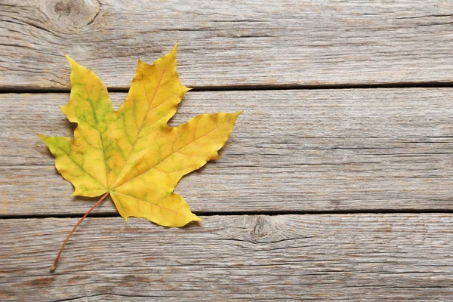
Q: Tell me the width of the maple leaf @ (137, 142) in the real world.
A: roughly 124 mm
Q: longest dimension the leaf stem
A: roughly 68 mm
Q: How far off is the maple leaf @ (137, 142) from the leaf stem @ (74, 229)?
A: roughly 75 mm
